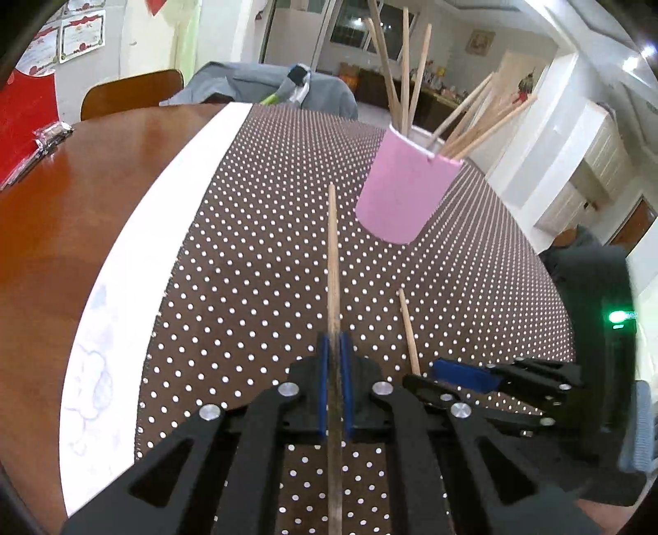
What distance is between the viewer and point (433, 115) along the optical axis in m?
2.858

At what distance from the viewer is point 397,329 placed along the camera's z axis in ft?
0.656

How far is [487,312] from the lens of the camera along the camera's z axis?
0.241 meters

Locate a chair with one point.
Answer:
(132, 93)

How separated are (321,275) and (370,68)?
15.958 feet

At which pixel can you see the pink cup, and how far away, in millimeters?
(405, 194), 210 millimeters

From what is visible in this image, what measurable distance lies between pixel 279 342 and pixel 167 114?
50.8cm

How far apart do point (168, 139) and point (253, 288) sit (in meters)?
0.311

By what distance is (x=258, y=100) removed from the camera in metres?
0.515

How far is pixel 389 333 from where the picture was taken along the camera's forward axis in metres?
0.195

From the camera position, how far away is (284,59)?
2334 millimetres

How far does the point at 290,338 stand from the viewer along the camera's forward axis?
173 mm

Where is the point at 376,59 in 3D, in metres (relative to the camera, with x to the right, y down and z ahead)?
(0.804, -3.803, 3.195)

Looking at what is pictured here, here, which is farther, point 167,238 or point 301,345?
point 167,238

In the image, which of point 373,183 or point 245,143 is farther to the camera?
point 245,143

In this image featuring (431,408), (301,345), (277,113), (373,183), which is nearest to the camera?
(431,408)

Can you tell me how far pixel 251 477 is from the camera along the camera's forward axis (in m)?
0.041

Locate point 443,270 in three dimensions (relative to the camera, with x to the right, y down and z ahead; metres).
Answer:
(0.123, -0.004, 0.258)

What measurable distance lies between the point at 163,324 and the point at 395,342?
0.583 ft
